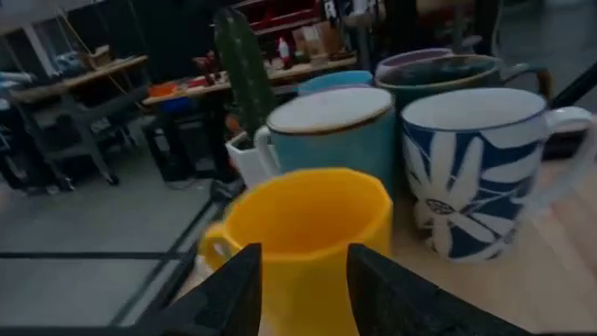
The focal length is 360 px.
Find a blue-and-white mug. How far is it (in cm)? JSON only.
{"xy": [479, 131], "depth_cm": 19.7}
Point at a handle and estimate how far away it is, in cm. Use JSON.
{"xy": [564, 115], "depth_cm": 21.1}
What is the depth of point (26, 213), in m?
3.368
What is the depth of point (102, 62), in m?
3.878
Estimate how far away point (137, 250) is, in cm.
236.9
